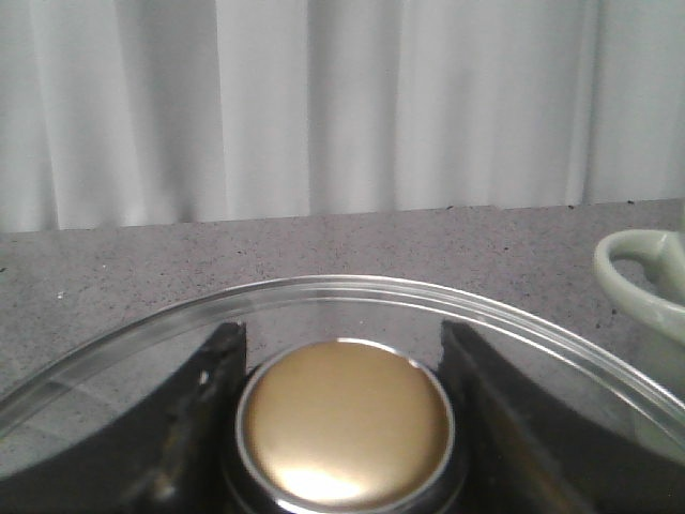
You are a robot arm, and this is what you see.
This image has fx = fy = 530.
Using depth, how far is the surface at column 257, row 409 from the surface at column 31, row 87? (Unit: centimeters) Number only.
58.5
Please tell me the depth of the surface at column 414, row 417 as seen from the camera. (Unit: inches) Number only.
3.8
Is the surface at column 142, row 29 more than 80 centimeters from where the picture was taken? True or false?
False
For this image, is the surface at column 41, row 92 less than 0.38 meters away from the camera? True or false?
False
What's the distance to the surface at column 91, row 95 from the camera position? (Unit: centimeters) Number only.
53.9
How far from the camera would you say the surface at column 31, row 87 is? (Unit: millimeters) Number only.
557
